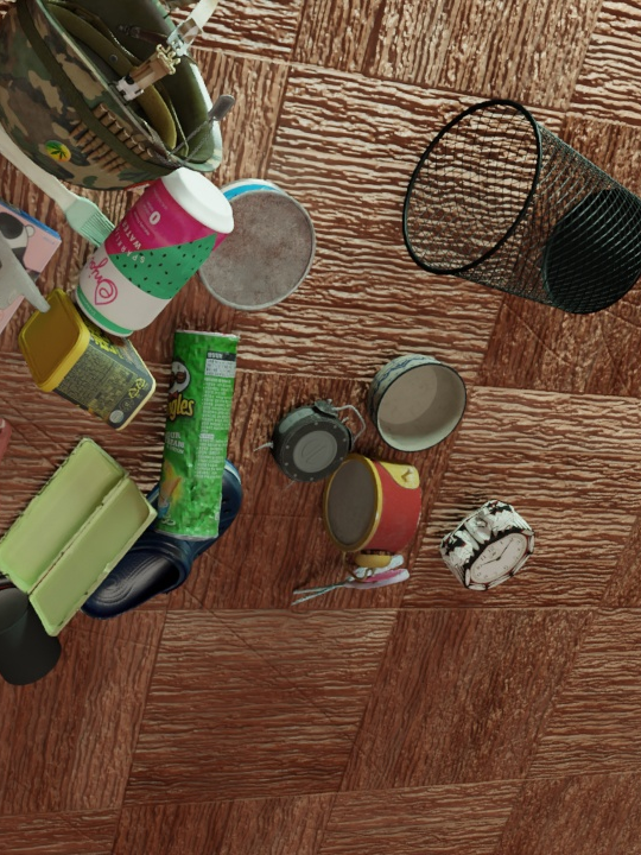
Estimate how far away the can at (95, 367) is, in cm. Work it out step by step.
Edge pixels: (27, 320), (140, 409)
Real size across the view ~ 14.5 cm
Size in the image = sqrt((140 - 27)**2 + (409 - 320)**2) = 144 px
Focal length ~ 1090 px
Depth = focal length * real size / size in the image = 1090 * 14.5 / 144 = 109.8 cm
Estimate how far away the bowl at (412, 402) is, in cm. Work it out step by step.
Edge pixels: (418, 354), (418, 451)
Real size across the view ~ 11.4 cm
Size in the image = 451 - 354 = 97 px
Depth = focal length * real size / size in the image = 1090 * 11.4 / 97 = 128.1 cm
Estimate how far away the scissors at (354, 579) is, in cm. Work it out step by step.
Edge pixels: (292, 593), (408, 569)
Real size across the view ~ 14.9 cm
Size in the image = sqrt((408 - 292)**2 + (593 - 569)**2) = 118 px
Depth = focal length * real size / size in the image = 1090 * 14.9 / 118 = 137.6 cm
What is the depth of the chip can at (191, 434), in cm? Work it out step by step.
Edge pixels: (206, 331), (183, 538)
Real size across the view ~ 22.4 cm
Size in the image = sqrt((206 - 183)**2 + (538 - 331)**2) = 208 px
Depth = focal length * real size / size in the image = 1090 * 22.4 / 208 = 117.4 cm
